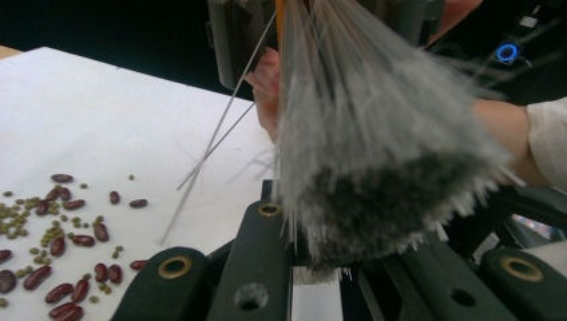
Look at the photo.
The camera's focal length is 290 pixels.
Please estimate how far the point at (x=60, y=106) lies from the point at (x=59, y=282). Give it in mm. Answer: Best guess: 261 mm.
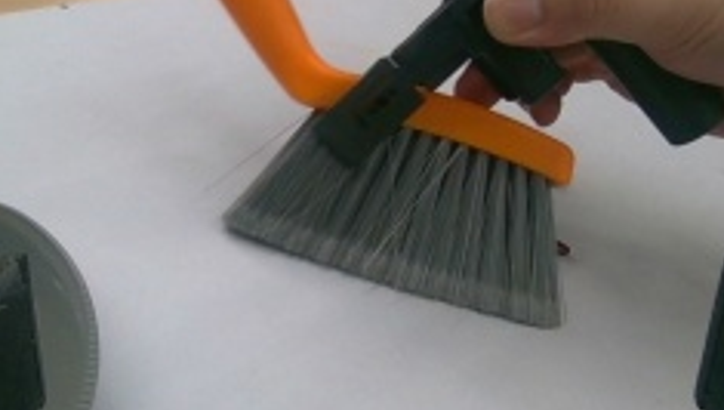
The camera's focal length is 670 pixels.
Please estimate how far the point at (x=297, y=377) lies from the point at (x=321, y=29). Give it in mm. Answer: Best guess: 337 mm.
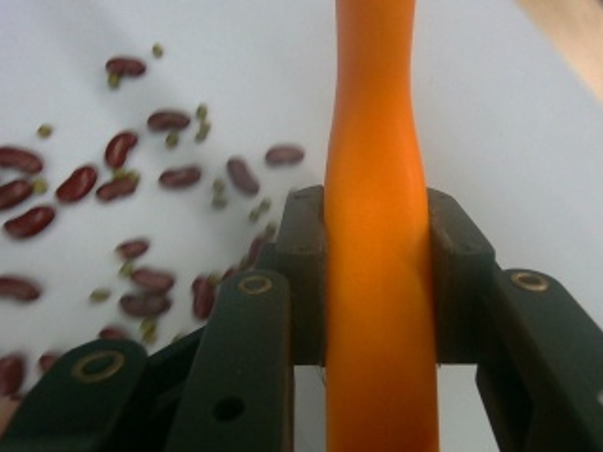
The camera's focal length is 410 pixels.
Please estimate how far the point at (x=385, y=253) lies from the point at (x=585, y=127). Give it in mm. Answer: Best guess: 232 mm.
